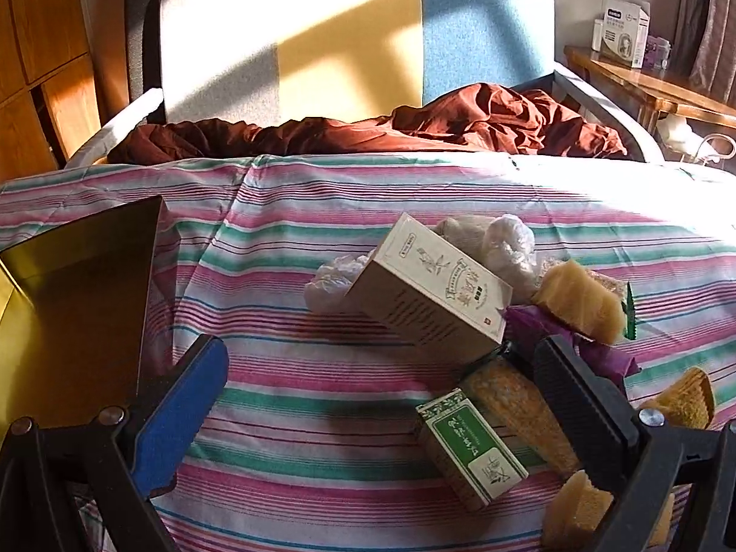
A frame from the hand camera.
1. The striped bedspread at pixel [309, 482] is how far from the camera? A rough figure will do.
It's about 18 centimeters away.
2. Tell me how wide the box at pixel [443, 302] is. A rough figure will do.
About 7 centimeters.
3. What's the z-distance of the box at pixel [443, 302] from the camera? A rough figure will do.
The camera is 22 centimeters from the box at pixel [443, 302].
